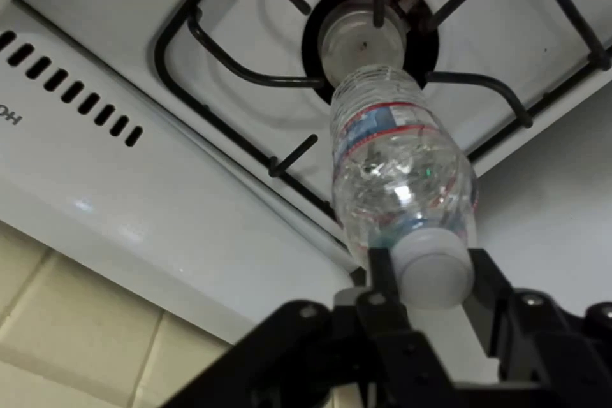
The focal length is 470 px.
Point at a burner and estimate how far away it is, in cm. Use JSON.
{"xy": [346, 45], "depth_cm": 32.7}
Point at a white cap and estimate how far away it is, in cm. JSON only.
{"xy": [428, 254], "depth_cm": 15.2}
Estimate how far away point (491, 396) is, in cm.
9.3
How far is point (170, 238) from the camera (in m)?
0.32
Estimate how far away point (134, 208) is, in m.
0.31
